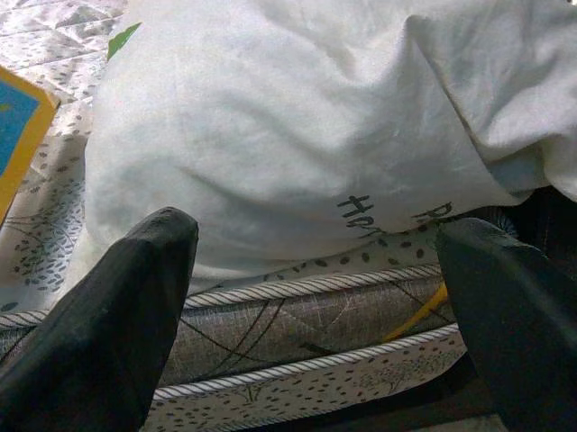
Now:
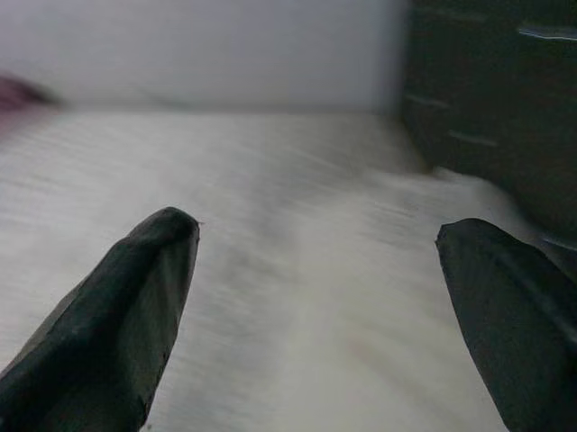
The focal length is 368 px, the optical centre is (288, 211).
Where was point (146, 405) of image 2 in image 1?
on the gripper
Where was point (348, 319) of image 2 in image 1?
out of view
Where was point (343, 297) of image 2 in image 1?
out of view
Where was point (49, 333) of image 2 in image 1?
on the gripper
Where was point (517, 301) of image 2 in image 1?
on the gripper
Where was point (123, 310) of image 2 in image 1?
on the gripper
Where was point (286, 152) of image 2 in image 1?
out of view
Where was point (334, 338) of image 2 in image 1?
out of view
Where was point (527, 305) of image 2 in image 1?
on the gripper
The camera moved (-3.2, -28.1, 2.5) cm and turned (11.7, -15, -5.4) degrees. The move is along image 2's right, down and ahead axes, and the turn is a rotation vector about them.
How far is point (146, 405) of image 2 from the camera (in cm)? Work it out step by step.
Match in image 1: it moves with the camera, so can't triangulate
Estimated depth ≈ 7.1 cm
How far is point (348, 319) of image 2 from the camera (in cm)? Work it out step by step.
Match in image 1: out of view, so can't triangulate
Estimated depth ≈ 35.4 cm
